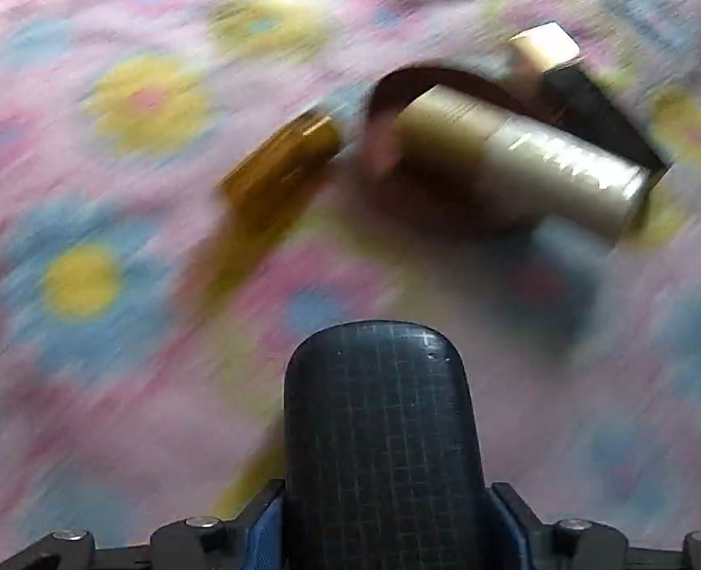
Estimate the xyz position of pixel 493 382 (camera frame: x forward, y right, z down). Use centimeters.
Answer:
(17.5, 4.2, 2.8)

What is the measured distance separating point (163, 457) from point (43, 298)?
6.8cm

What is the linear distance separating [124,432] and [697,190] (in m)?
0.230

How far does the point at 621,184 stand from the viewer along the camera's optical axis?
17.7cm

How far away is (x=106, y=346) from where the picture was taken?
175mm

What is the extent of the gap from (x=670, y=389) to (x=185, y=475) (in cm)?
15.1

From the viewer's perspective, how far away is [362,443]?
0.420ft

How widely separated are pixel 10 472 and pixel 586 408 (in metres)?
0.177

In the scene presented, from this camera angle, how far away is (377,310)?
0.186 metres

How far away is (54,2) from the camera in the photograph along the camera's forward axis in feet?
0.870

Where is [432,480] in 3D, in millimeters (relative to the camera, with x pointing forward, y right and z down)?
(123, 17, 41)

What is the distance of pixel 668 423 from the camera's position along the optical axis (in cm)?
16.8

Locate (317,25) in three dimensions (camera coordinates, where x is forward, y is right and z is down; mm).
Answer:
(256, -16, -117)

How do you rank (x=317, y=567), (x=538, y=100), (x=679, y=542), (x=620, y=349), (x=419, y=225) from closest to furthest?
(x=317, y=567) → (x=679, y=542) → (x=620, y=349) → (x=419, y=225) → (x=538, y=100)

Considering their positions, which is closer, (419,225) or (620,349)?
(620,349)

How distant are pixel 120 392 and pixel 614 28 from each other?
269 millimetres

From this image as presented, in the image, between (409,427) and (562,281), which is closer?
(409,427)

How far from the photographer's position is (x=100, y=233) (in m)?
0.193

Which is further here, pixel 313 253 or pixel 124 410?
pixel 313 253

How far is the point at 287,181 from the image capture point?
0.645 feet

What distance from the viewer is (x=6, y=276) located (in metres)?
0.186

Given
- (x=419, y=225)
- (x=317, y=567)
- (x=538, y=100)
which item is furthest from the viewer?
(x=538, y=100)

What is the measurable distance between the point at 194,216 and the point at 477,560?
0.140 m
